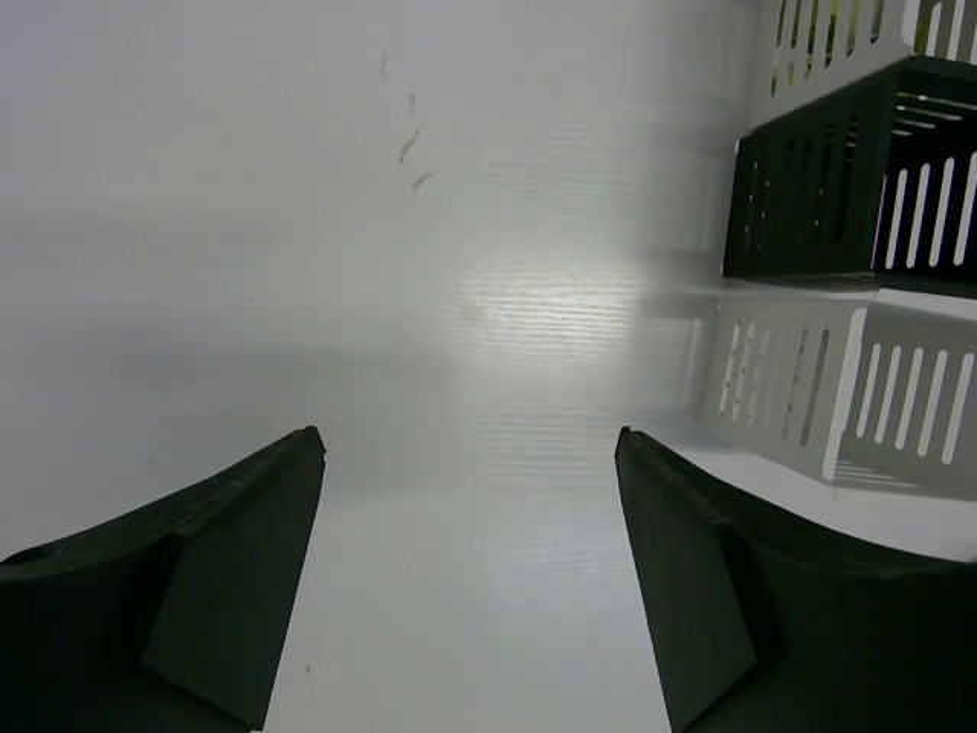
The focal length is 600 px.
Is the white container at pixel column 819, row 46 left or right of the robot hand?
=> Right.
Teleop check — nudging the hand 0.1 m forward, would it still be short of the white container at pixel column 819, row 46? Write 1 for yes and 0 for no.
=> 1
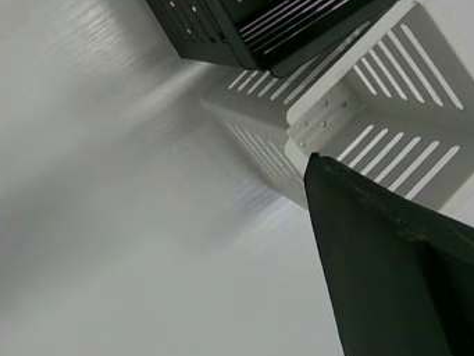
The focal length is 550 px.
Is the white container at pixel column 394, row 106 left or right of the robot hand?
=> Right.
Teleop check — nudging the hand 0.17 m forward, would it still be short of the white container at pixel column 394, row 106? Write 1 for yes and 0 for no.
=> 0
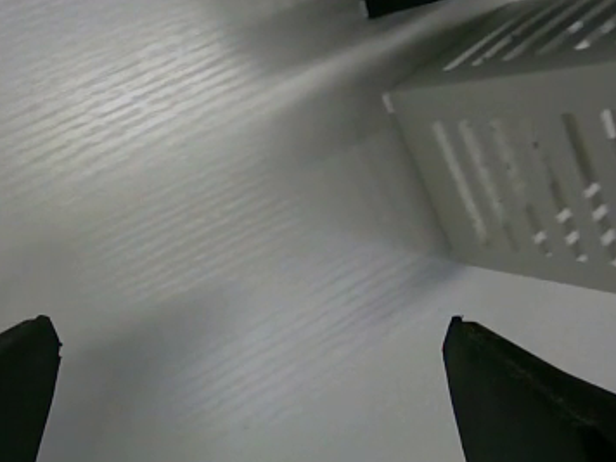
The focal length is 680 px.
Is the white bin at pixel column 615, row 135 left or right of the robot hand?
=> Right.
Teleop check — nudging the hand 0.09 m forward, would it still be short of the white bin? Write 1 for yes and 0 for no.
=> 0
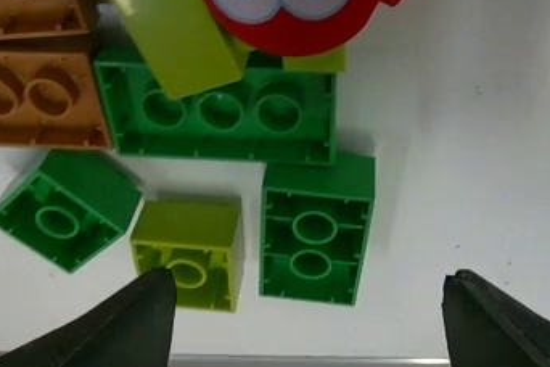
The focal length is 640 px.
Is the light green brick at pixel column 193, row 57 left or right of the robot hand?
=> Left.
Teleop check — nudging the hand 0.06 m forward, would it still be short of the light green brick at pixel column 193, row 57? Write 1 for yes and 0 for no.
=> 0
